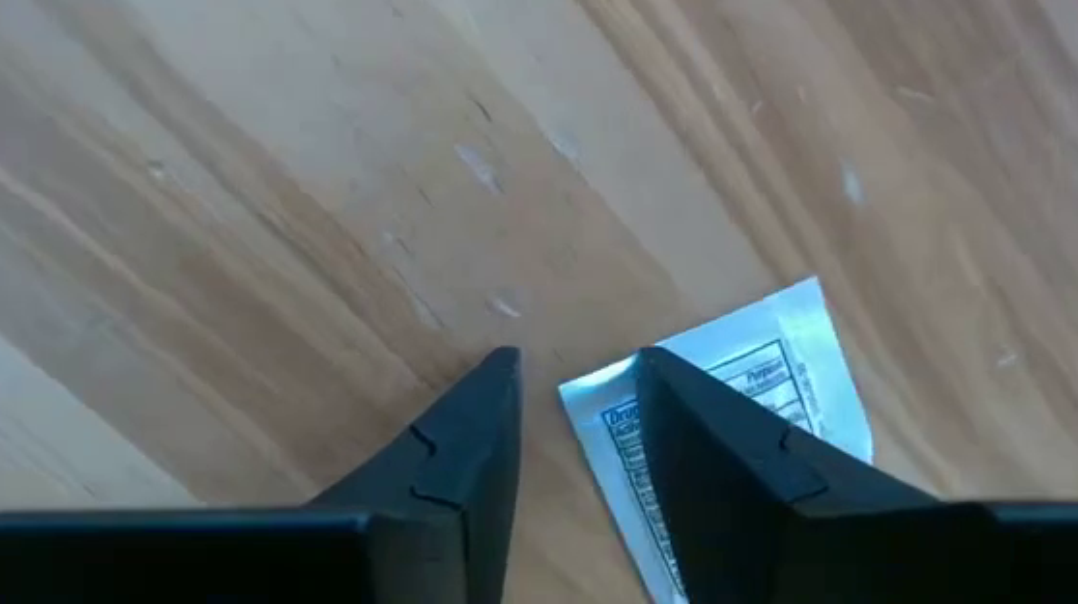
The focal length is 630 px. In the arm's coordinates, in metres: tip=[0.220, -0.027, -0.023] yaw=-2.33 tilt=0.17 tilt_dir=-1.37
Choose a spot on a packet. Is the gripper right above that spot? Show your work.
Packet: pixel (791, 344)
Going straight down, the gripper lands at: (582, 371)
Offset right in the picture ≈ 0.038 m
Offset up in the picture ≈ 0.004 m
Picture right, in the arm's axes = (cos(yaw), sin(yaw)) = (cos(-2.33), sin(-2.33)) = (-0.688, -0.725)
Picture up, in the arm's axes = (-sin(yaw), cos(yaw)) = (0.725, -0.688)
Move = offset right × picture right + offset up × picture up = 0.038 × (-0.688, -0.725) + 0.004 × (0.725, -0.688) = (-0.023, -0.030) m
Goal = tip + move = (0.220, -0.027) + (-0.023, -0.030) = (0.197, -0.057) m
Distance to move = √((-0.023)² + (-0.030)²) = 0.038 m
Lined up (within 0.02 m)? 0.038 ≥ 0.02, so no
